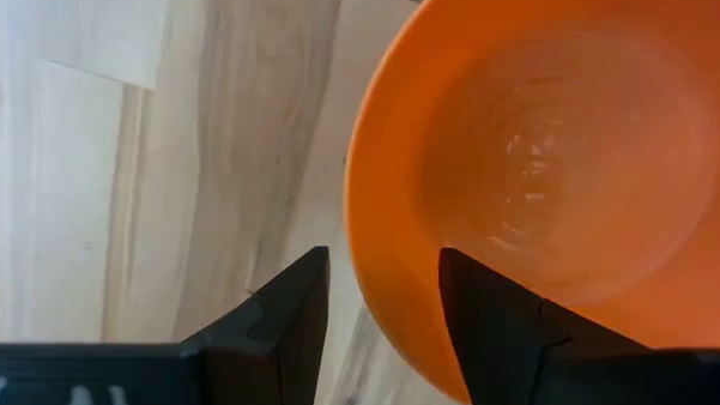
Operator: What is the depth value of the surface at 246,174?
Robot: Maybe 13.7 centimetres.
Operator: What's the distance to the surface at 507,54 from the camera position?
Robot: Somewhere near 11.1 centimetres.
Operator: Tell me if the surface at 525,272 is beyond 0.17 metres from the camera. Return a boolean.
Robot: False
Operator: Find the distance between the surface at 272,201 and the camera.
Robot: The depth is 13.9 centimetres.
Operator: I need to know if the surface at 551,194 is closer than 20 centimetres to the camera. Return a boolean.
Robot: True
